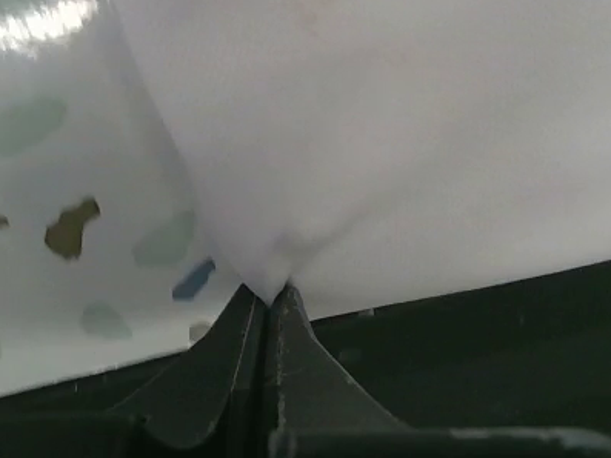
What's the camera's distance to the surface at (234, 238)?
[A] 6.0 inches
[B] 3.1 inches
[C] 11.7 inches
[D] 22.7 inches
A
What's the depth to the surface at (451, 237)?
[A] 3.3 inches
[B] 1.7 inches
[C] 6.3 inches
C
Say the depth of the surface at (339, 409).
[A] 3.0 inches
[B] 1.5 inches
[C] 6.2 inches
A
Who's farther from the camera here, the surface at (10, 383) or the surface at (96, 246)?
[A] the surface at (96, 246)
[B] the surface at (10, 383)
B
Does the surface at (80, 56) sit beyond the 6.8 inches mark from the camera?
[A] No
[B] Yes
A
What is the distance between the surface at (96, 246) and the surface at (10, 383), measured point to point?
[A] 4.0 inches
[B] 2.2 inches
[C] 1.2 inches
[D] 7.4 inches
B
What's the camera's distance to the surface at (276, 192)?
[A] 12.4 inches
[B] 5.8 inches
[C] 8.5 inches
B
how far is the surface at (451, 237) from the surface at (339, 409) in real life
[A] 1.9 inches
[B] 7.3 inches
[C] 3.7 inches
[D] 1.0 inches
C
